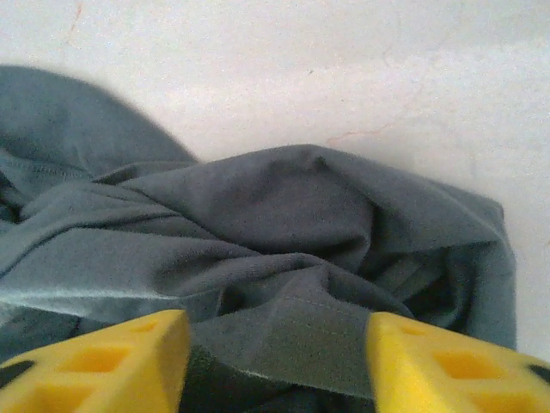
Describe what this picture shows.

A crumpled dark grey piece of clothing lies on a pale surface, with two yellow gripper fingers at the bottom edge.

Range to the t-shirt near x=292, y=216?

144 millimetres

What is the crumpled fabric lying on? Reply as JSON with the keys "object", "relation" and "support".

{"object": "crumpled dark grey fabric", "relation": "on", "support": "pale surface"}

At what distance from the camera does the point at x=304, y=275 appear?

113 millimetres

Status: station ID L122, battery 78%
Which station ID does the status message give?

L122

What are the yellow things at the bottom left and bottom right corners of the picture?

They look like the yellow fingers of the robot's gripper.

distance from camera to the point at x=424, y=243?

121 millimetres

